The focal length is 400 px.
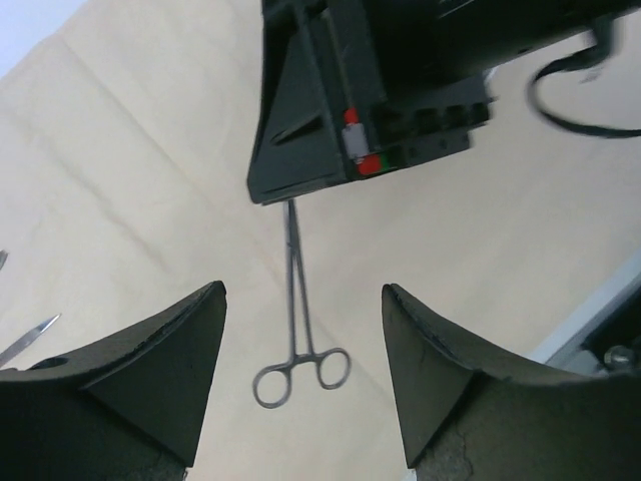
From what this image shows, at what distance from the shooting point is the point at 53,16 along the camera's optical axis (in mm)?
420

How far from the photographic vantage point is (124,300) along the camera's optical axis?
416 millimetres

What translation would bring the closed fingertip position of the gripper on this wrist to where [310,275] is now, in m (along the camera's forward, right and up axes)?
(0.273, -0.003, -0.015)

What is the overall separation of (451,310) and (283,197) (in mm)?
313

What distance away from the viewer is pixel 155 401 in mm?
86

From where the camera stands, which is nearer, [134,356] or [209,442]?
[134,356]

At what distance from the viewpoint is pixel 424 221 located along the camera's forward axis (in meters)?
0.427

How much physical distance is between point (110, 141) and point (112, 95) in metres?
0.050

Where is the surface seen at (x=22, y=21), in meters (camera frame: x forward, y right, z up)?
(0.420, -0.318, 0.240)

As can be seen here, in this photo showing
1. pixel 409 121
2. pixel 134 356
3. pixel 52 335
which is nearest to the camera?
pixel 134 356

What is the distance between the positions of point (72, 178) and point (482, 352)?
0.456m

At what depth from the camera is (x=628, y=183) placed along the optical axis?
17.11 inches

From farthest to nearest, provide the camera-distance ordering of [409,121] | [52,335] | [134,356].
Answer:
[52,335], [409,121], [134,356]

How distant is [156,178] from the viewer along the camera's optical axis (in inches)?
16.50

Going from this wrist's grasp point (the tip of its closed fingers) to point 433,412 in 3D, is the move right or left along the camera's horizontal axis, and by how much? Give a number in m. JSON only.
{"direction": "right", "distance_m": 0.029}

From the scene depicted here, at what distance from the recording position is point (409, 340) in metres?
0.106

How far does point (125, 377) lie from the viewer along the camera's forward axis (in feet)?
0.238

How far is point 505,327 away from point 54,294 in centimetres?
48.7

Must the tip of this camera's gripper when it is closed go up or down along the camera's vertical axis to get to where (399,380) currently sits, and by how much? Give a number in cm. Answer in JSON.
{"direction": "down", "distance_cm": 2.4}

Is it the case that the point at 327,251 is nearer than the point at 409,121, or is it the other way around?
the point at 409,121

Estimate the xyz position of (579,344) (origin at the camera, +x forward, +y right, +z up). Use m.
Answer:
(0.431, 0.289, -0.110)

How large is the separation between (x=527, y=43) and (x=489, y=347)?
79 mm

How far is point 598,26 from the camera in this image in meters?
0.097

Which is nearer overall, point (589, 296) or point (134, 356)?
point (134, 356)

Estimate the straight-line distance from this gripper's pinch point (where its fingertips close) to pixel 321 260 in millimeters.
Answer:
274

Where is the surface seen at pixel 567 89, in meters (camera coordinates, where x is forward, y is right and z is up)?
(0.434, 0.277, 0.173)

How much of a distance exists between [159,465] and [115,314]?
1.227 feet
